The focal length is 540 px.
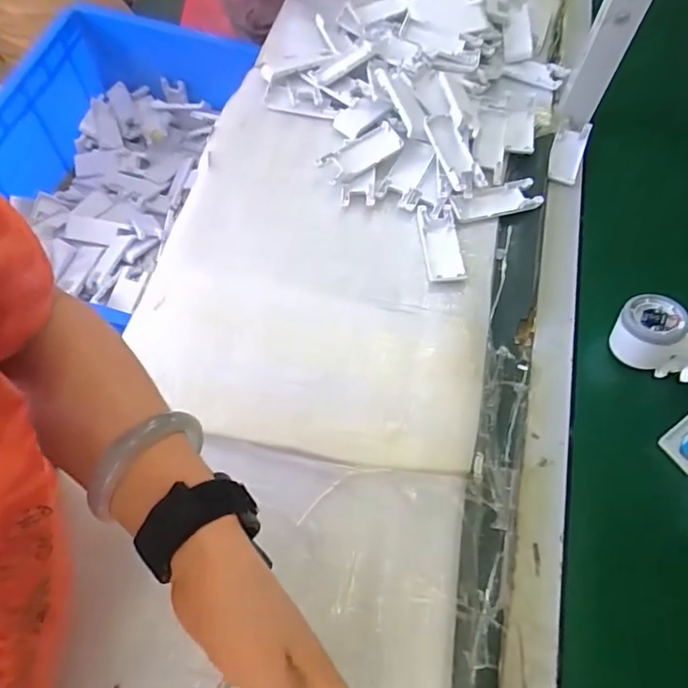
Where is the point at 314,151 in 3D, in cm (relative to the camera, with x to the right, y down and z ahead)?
(-3.6, -23.6, 66.7)

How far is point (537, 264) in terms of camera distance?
2.020 ft

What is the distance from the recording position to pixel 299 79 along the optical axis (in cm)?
71.1

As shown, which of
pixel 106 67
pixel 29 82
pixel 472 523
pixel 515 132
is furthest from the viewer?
pixel 106 67

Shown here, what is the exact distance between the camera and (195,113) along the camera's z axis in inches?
38.27

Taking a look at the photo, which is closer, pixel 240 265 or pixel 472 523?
pixel 472 523

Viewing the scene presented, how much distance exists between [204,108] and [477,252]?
612 millimetres

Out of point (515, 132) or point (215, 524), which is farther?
point (515, 132)

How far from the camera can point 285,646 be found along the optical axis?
0.779 ft

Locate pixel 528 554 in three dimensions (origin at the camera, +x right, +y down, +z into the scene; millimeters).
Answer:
(159, 182, 471)

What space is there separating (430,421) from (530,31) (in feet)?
2.131

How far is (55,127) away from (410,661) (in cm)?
91.8

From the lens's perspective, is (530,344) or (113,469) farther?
(530,344)

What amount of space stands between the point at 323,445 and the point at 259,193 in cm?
31.8

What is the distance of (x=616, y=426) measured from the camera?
547mm

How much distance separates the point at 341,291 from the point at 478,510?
0.845 feet

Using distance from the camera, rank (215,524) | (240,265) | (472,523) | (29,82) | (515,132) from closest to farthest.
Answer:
(215,524) < (472,523) < (240,265) < (515,132) < (29,82)

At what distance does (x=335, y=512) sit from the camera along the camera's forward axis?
47.6 cm

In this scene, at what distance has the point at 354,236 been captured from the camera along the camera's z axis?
0.622m

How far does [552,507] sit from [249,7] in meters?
1.014

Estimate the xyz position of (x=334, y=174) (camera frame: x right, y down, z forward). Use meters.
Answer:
(-0.012, -0.201, 0.648)

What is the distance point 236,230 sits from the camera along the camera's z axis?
0.619 metres

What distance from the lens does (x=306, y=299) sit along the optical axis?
0.582 meters
